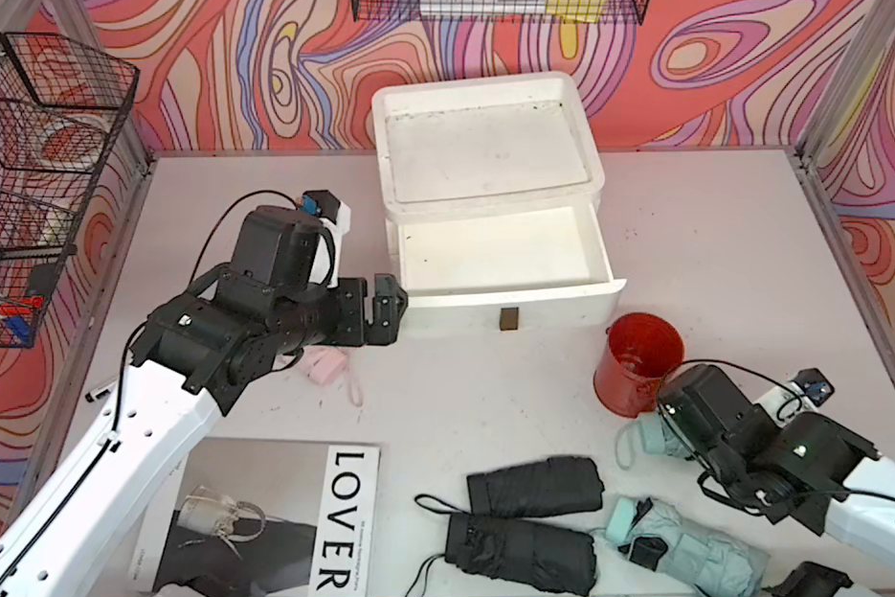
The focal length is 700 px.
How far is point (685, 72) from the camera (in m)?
1.157
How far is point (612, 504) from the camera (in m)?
0.831
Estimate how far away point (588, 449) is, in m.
0.899
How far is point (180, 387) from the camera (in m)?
0.474
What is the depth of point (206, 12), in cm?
105.8
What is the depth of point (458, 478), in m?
0.874
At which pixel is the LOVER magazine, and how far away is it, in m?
(292, 519), 0.806 m
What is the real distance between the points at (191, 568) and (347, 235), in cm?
41.7
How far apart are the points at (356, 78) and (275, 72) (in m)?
0.132
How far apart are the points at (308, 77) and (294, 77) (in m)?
0.025
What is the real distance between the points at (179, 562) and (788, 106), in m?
1.137
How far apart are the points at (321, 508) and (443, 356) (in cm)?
22.6
